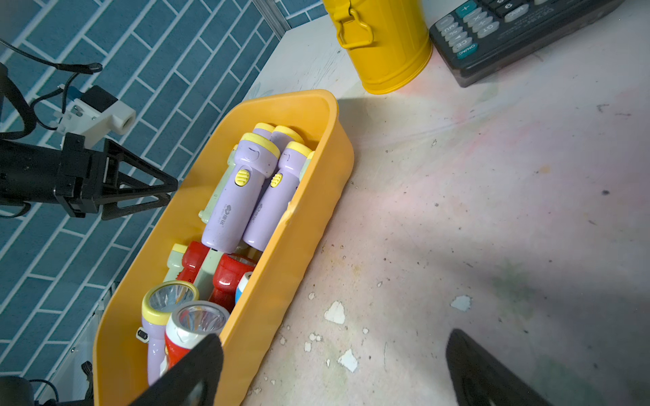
distance from camera to the spot at pixel (342, 196): 25.8 cm
Euclidean the spot at pixel (342, 196)–the spot at pixel (506, 228): 14.8 cm
the spot at pixel (260, 186) range from camera: 25.3 cm
spatial distance the spot at pixel (153, 39) to the spot at pixel (494, 297): 68.1 cm
